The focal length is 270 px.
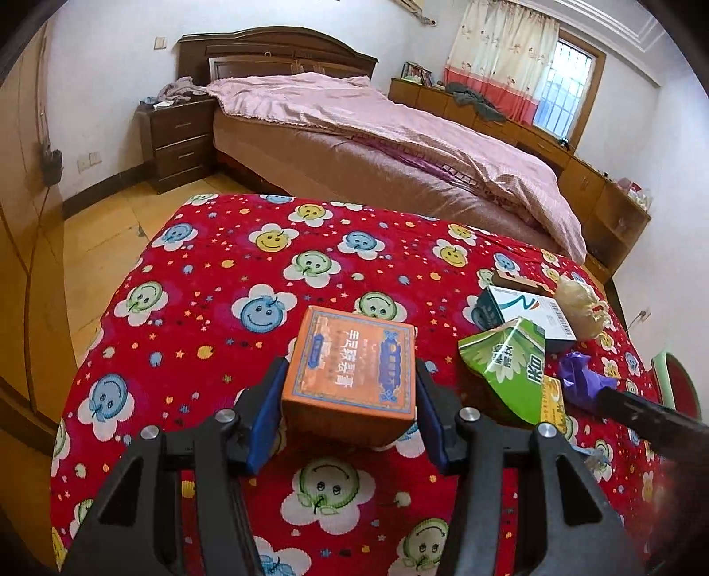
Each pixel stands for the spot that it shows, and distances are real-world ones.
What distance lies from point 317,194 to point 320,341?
1.02 m

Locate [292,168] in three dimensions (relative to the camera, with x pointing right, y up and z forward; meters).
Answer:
(-0.245, 0.521, 1.042)

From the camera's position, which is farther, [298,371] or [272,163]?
[272,163]

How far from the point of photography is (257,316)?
0.15 metres

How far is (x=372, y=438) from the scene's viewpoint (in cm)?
10.1

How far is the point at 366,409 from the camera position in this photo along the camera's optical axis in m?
0.09

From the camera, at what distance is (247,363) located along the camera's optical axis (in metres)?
0.13

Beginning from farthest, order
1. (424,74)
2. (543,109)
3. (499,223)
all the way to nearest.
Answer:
(424,74) > (543,109) > (499,223)

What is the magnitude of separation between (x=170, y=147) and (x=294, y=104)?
2.409ft

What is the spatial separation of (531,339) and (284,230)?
0.20m

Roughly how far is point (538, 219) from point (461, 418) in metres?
0.78

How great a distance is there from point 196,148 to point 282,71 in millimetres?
953

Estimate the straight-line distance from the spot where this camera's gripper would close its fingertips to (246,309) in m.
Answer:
0.07

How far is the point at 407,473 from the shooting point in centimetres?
10.5

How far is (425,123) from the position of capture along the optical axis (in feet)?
4.35

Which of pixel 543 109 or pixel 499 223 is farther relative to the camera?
pixel 543 109

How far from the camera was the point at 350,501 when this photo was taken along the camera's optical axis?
3.62 inches

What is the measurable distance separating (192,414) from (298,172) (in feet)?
3.56

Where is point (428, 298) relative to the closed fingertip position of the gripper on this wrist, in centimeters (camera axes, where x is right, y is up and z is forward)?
(5.7, 3.1, 6.5)

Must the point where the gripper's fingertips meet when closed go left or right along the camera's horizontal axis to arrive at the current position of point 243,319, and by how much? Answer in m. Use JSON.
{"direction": "left", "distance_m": 0.063}

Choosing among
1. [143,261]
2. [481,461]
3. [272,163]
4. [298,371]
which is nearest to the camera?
[481,461]

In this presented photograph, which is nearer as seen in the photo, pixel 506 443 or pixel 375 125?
pixel 506 443

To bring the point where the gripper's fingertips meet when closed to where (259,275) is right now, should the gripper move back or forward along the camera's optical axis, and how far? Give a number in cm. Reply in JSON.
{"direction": "forward", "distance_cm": 4.8}

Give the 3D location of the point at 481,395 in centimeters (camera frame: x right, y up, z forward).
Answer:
(7.9, -6.2, 14.2)

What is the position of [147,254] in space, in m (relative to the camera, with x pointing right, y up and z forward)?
(-0.162, 0.031, 0.171)

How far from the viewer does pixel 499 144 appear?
1.55 meters

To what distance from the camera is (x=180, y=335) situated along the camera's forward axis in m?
0.13
